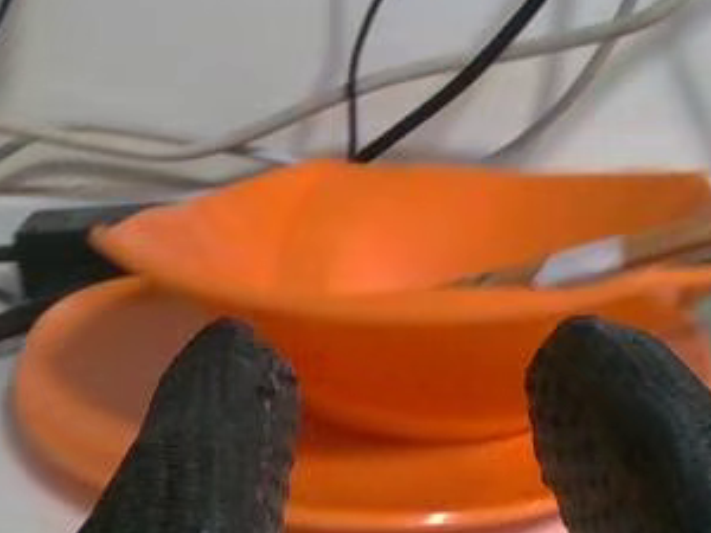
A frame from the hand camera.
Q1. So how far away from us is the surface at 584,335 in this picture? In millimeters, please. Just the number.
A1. 95

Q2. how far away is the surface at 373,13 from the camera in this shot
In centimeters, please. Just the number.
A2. 46.7

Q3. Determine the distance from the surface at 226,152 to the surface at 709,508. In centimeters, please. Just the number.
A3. 42.1

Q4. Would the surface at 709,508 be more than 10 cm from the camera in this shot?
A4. no

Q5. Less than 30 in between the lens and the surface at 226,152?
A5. yes

